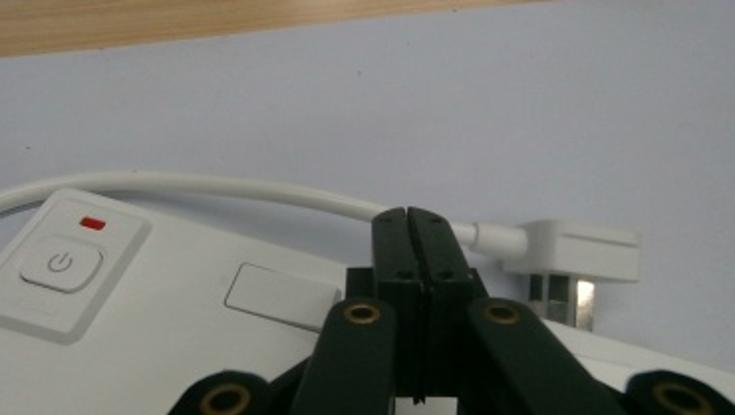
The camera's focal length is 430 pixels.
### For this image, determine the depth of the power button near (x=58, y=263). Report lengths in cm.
Depth: 11.1 cm.

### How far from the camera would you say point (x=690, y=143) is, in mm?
Estimated at 232 mm.

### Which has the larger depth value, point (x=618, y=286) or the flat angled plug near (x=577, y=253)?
Point (x=618, y=286), by depth.

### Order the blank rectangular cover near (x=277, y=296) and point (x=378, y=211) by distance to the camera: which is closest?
The blank rectangular cover near (x=277, y=296) is nearer the lens.

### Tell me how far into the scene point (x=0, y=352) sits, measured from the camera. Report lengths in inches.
It's roughly 3.9 in from the lens.

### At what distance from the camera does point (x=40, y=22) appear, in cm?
24.4 cm, roughly.

